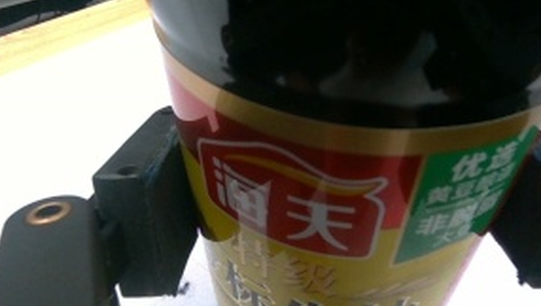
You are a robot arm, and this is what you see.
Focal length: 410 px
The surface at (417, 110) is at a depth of 1.9 in.
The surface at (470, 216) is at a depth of 2.6 in.
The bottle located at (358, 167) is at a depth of 2.2 in.
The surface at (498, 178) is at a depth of 2.4 in.
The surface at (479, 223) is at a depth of 2.7 in.
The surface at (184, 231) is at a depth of 3.6 in.
